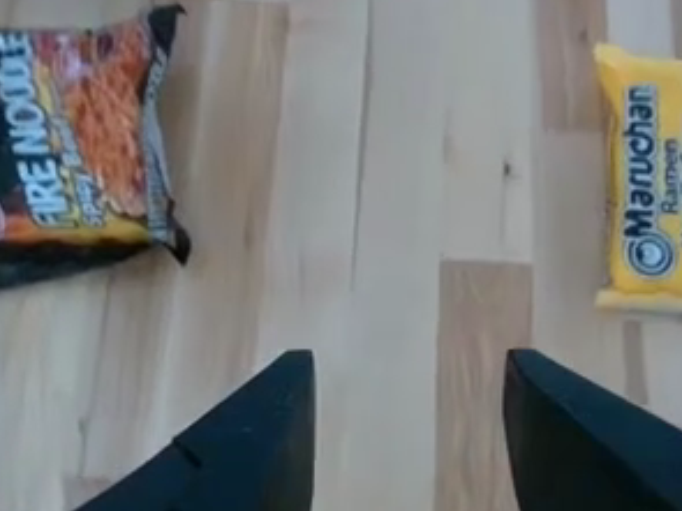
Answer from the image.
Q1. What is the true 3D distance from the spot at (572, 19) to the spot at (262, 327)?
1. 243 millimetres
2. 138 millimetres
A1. 1

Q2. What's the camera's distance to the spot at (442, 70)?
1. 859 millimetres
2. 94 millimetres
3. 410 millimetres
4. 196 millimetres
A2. 3

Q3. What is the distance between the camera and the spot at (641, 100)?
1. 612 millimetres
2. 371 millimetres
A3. 2

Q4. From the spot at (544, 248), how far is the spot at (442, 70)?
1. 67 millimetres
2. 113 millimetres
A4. 2

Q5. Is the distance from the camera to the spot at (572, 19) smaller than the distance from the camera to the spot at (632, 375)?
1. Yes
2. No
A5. 2

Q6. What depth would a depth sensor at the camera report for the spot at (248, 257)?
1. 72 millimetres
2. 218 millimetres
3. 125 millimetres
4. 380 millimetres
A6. 4

